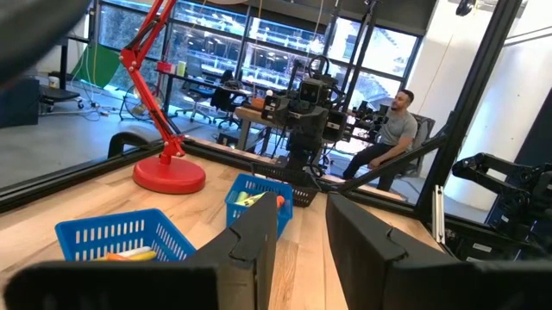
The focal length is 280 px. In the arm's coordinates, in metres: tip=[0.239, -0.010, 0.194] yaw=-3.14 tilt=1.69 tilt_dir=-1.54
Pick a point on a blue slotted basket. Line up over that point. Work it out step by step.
Blue slotted basket: at (116, 232)
Spot straight below the gripper: below the picture
Offset right in the picture: about -0.175 m
Offset up in the picture: about 0.204 m
Picture right, in the arm's axes = (cos(yaw), sin(yaw)) = (cos(-3.14), sin(-3.14)) = (-1.000, -0.002)
Picture up, in the arm's axes = (-sin(yaw), cos(yaw)) = (0.002, -1.000)
Move = offset right * picture right + offset up * picture up = -0.175 * (-1.000, -0.002) + 0.204 * (0.002, -1.000) = (0.175, -0.204) m
New position = tip + move = (0.239, -0.010) + (0.175, -0.204) = (0.414, -0.214) m
Length of the move = sqrt(0.175^2 + (-0.204)^2) = 0.269 m
Lined up to begin with (within 0.02 m)? 0.269 >= 0.02, so no
